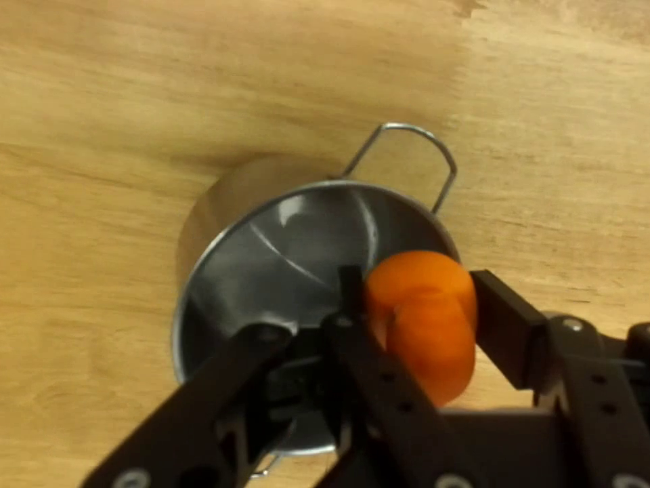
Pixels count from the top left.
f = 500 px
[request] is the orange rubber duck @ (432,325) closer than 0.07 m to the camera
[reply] no
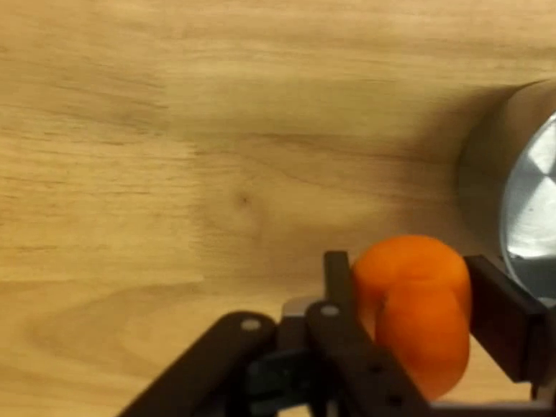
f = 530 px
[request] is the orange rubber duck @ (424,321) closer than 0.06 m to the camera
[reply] no
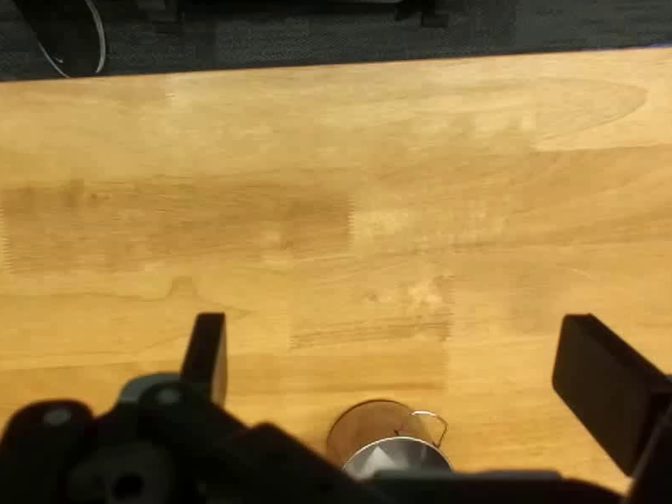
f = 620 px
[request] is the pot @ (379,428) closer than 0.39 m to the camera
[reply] no
